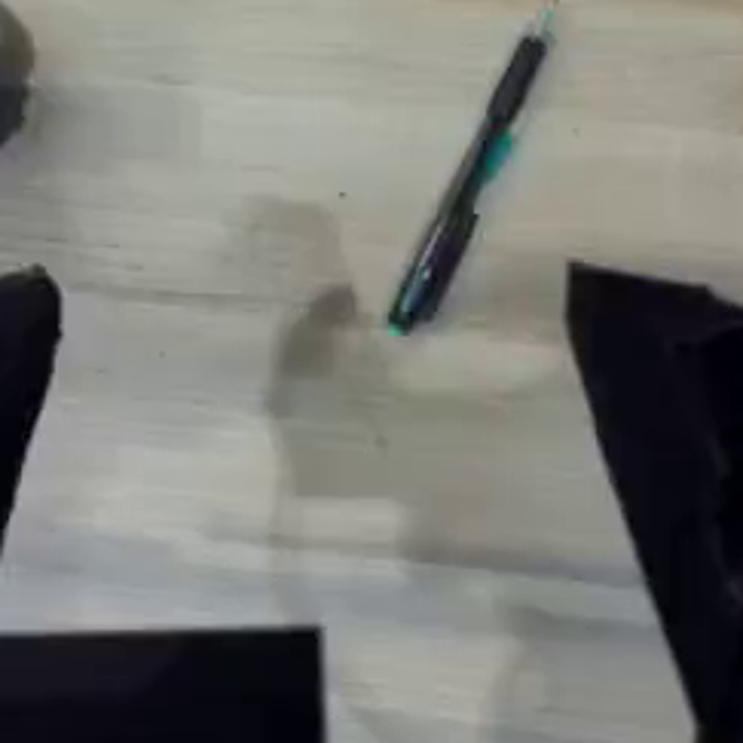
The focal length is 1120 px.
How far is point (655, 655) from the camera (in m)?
0.424
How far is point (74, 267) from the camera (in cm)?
45.9
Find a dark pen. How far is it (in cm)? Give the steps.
Position in the image: (450, 230)
Endpoints: (402, 331), (555, 14)
Apparent size = sqrt((555 - 402)^2 + (331 - 14)^2) = 352 px
Physical size: about 14.3 cm
Depth = focal length * physical size / apparent size = 1120 * 14.3 / 352 = 45.5 cm
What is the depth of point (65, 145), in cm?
46.5
